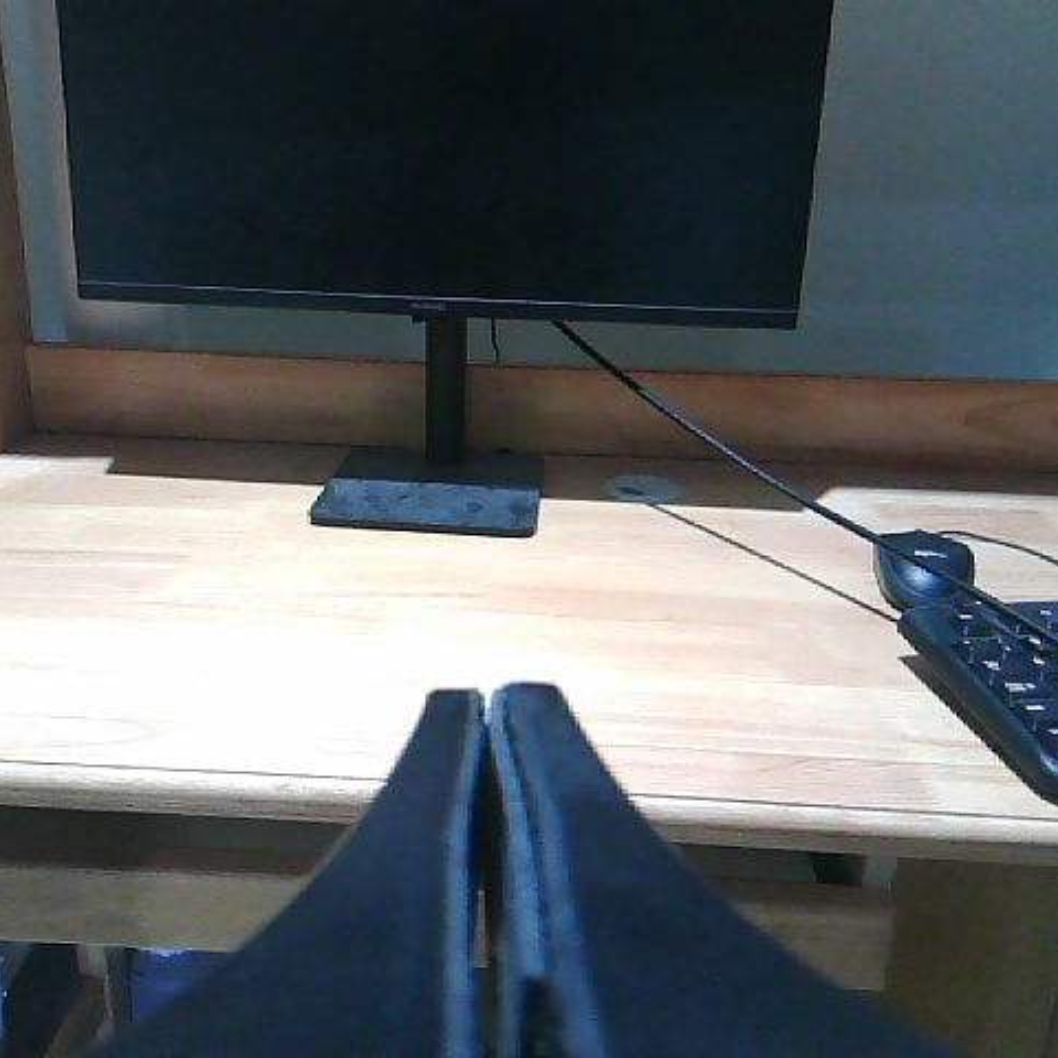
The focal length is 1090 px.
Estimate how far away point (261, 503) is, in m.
0.860
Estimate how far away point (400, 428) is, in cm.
99.8
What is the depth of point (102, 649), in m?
0.634
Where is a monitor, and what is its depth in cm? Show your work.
Pixel: (446, 144)
Edges: (78, 267), (803, 267)
Size in the image = 803 - 78 = 725 px
Physical size: about 53.4 cm
Distance = focal length * physical size / size in the image = 1090 * 53.4 / 725 = 80.3 cm
